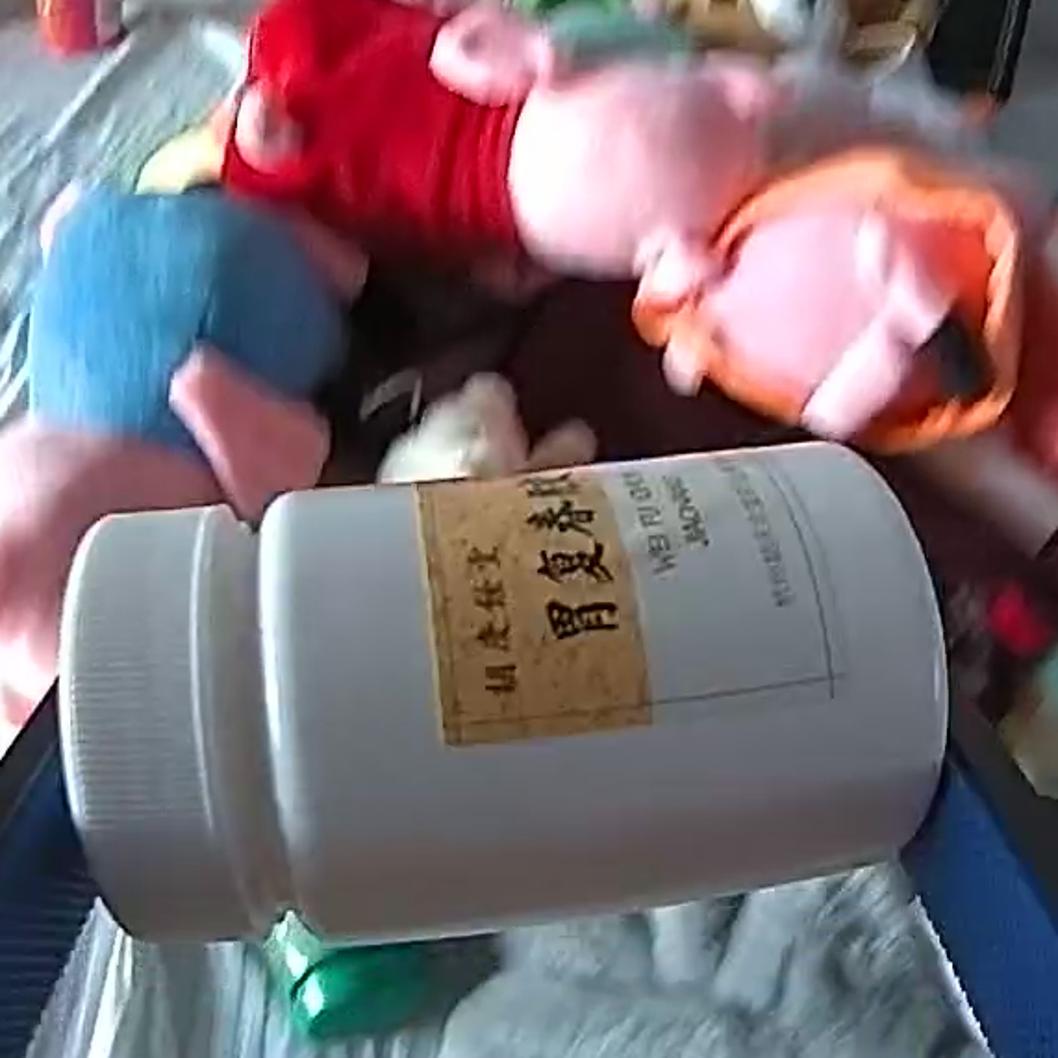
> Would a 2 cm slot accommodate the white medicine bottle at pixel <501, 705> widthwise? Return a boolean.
False
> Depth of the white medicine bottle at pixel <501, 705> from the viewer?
8.4 cm.
